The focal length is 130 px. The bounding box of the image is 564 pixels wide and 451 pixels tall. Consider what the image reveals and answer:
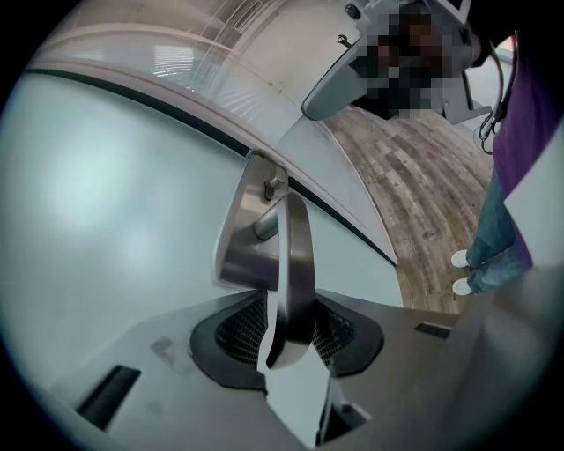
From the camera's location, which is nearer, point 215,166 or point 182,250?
point 182,250

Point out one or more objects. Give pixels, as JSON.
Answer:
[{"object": "metal lever handle", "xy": [299, 238]}, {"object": "steel backplate", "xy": [240, 238]}]

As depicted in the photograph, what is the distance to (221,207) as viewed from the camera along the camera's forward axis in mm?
139

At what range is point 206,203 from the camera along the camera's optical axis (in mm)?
128

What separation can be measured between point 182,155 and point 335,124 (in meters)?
2.885

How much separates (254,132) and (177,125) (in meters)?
0.117

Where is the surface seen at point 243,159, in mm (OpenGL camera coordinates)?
(-65, 102, -191)

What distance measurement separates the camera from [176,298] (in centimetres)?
7.7

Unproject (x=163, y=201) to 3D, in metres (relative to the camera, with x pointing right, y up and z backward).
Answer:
(-0.112, 0.022, -0.097)

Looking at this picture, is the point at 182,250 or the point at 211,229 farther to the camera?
the point at 211,229

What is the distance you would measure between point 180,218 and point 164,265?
4.4cm

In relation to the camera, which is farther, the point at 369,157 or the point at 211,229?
the point at 369,157

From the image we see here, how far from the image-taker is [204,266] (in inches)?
4.03

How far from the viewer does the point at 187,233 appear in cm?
10.3

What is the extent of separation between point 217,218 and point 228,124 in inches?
5.71

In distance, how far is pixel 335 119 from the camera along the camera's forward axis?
217.1 centimetres

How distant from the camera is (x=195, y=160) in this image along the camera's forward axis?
0.135m

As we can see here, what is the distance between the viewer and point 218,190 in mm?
145
